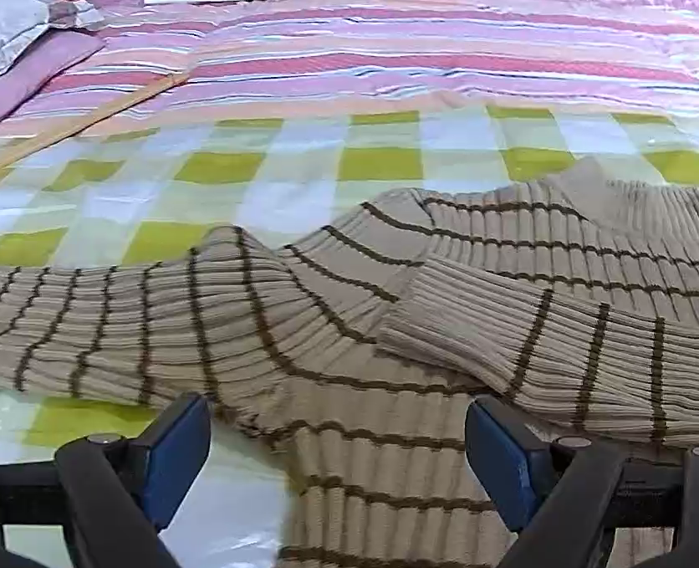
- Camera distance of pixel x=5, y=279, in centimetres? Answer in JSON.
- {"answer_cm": 31.2}
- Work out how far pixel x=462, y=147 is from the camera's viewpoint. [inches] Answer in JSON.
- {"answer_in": 17.4}
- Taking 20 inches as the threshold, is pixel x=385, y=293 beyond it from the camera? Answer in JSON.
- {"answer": false}
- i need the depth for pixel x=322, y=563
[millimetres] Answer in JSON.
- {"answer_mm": 192}
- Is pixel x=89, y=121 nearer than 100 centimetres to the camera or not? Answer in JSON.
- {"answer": true}
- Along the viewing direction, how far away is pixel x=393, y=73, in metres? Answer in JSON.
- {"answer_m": 0.609}
